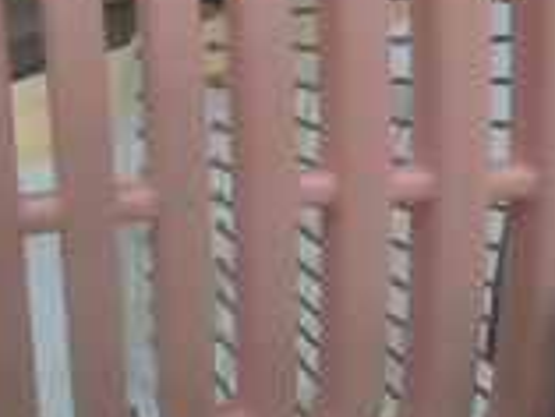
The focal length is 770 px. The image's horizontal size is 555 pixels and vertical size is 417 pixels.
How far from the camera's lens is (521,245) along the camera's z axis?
8.1cm

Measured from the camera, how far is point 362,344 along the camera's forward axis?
76 mm

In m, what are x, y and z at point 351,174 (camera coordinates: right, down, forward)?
(0.006, -0.003, 0.073)

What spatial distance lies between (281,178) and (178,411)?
25 millimetres

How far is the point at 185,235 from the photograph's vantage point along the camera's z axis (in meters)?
0.070

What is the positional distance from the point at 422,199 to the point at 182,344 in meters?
0.027

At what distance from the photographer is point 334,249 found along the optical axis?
7.4cm

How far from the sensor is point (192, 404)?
0.075 metres

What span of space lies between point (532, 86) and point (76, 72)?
0.044 metres

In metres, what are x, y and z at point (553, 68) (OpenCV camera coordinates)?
(0.026, -0.013, 0.078)

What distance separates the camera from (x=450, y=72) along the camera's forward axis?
0.075m

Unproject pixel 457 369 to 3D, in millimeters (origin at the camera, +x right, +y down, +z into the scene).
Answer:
(17, 16, 81)

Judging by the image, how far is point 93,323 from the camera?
6.9 centimetres

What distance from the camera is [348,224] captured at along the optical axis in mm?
73

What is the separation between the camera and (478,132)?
0.076 metres

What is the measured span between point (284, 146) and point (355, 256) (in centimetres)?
1.2
